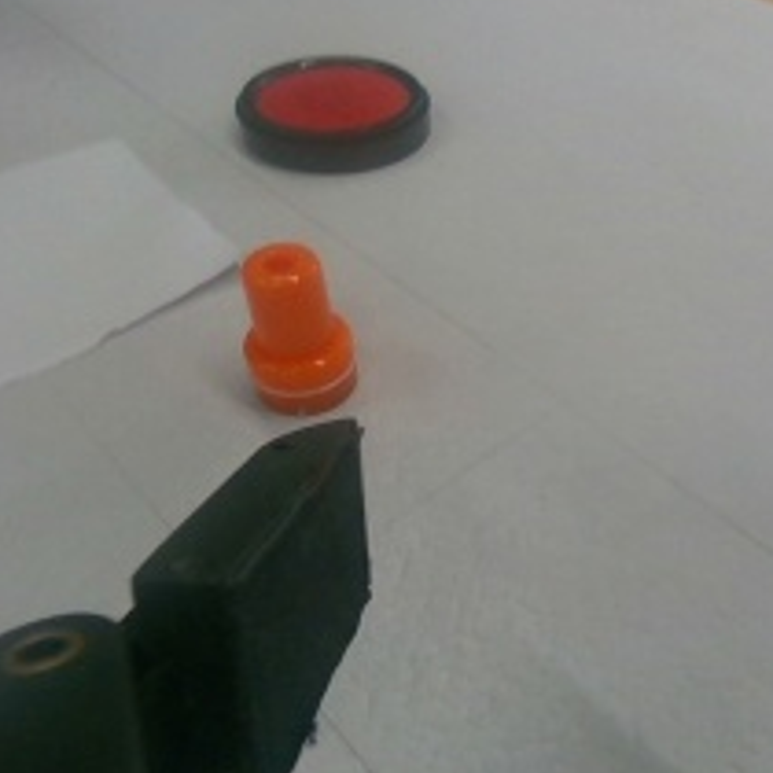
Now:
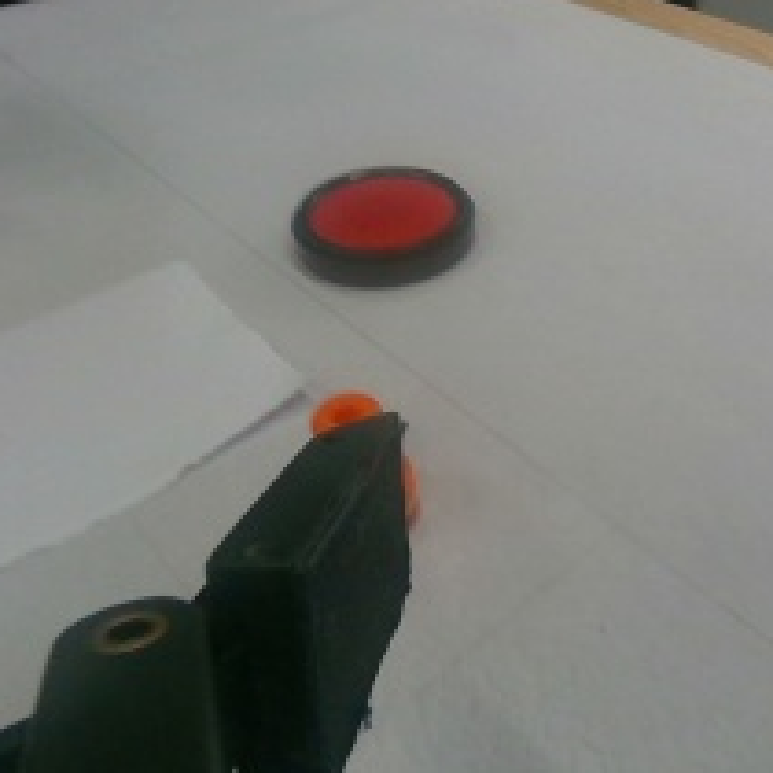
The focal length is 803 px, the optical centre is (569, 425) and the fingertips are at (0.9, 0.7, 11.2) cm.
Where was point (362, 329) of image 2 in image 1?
[306, 211]
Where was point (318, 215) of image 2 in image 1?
[264, 98]
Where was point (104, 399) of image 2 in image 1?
[25, 266]
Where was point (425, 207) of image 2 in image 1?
[377, 97]
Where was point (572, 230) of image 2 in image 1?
[532, 128]
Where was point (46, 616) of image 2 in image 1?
out of view
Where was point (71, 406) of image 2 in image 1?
out of view
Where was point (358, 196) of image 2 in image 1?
[307, 83]
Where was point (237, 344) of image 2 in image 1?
[171, 220]
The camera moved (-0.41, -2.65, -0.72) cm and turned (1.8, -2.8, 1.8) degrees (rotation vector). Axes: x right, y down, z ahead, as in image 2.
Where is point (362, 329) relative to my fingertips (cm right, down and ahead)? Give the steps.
In image 1: (306, 211)
Lens distortion: small
Corrected for the turn = (306, 211) rotated by (-1.8, 2.8, -1.8) degrees = (345, 248)
Shift in y = 248 - 329 = -81 px
Pixels from centre = 248 - 425 = -177 px
Depth = (focal length · move down - pixels from centre · move ahead) / shift = (803 · (-2.65) - (-177) · (-0.72)) / (-81) = (-2127.95 - 127.44) / (-81) = -2255.39 / (-81) = 27.8 cm
Right of the camera = (x - centre x) · depth / focal length = (362 - 569) · 27.8 / 803 = -7.2 cm
Down from the camera = (y - centre y) · depth / focal length = (329 - 425) · 27.8 / 803 = -3.3 cm
Offset = (right, down, depth) - fingertips = (-7.2, -3.3, 27.8) - (0.9, 0.7, 11.2) = (-8.1, -4.0, 16.6) cm
If I closed now, would that point be between the fingertips? no
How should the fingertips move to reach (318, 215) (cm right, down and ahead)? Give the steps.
In image 1: (264, 98)
Lens distortion: small
Corrected for the turn = (264, 98) rotated by (-1.8, 2.8, -1.8) degrees = (302, 141)
Shift in y = 141 - 215 = -74 px
Pixels from centre = 141 - 425 = -284 px
Depth = (focal length · move down - pixels from centre · move ahead) / shift = (803 · (-2.65) - (-284) · (-0.72)) / (-74) = (-2127.95 - 204.48) / (-74) = -2332.43 / (-74) = 31.5 cm
Right of the camera = (x - centre x) · depth / focal length = (318 - 569) · 31.5 / 803 = -9.8 cm
Down from the camera = (y - centre y) · depth / focal length = (215 - 425) · 31.5 / 803 = -8.2 cm
Offset = (right, down, depth) - fingertips = (-9.8, -8.2, 31.5) - (0.9, 0.7, 11.2) = (-10.7, -8.9, 20.3) cm
If I closed now, would that point be between the fingertips? no
